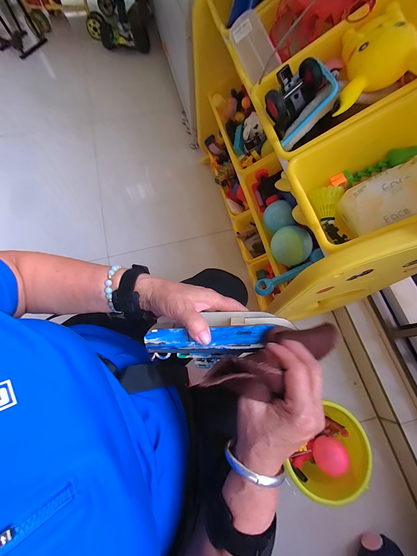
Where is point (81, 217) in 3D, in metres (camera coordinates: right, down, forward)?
(-0.722, -0.343, 1.321)

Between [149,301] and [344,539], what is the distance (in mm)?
947

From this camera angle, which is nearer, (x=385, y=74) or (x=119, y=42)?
(x=385, y=74)

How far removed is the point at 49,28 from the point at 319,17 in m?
1.893

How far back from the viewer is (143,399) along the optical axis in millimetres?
278

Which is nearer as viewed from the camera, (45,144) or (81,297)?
(81,297)

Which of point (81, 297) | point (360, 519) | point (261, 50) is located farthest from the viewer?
point (360, 519)

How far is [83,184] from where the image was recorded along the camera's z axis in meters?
1.364

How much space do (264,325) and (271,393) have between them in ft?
0.220

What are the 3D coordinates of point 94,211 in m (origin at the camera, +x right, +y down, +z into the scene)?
(-0.662, -0.388, 1.351)

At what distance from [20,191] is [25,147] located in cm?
27.3

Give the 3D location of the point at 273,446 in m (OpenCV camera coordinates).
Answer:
(0.055, 0.143, 0.197)

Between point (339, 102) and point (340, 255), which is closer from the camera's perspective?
point (340, 255)

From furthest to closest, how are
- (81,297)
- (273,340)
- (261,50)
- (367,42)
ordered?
(261,50), (367,42), (81,297), (273,340)

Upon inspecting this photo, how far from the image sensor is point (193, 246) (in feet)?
3.369

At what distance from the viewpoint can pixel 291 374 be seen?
0.686 feet

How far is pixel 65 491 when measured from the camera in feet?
0.505

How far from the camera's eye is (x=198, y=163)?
44.85 inches

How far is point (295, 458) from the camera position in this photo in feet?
2.094

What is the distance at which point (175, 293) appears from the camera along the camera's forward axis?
0.890 feet

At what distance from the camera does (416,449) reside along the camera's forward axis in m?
0.919

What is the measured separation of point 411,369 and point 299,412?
92.3 centimetres

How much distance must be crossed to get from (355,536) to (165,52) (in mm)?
2236
